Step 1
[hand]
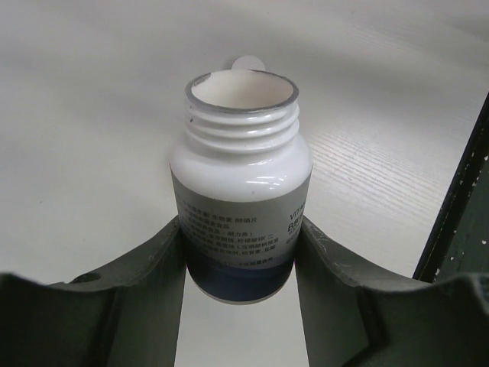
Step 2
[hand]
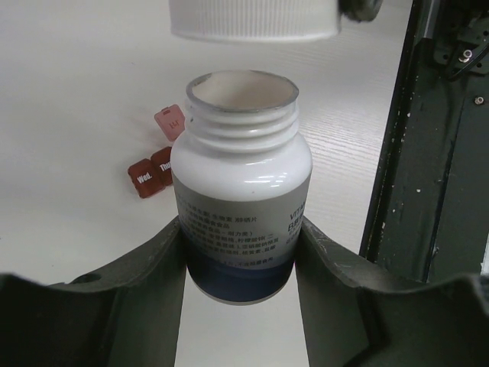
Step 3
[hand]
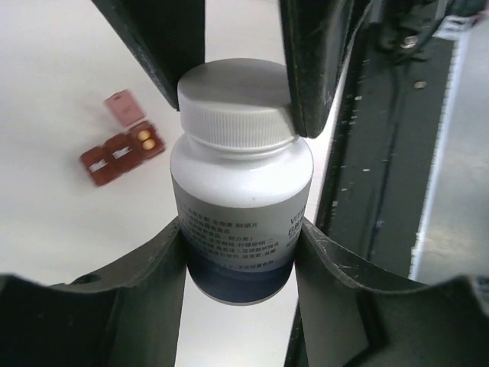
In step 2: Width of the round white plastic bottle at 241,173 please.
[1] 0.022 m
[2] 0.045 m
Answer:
[2] 0.045 m
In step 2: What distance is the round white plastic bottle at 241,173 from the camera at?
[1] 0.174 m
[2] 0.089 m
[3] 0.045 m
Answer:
[2] 0.089 m
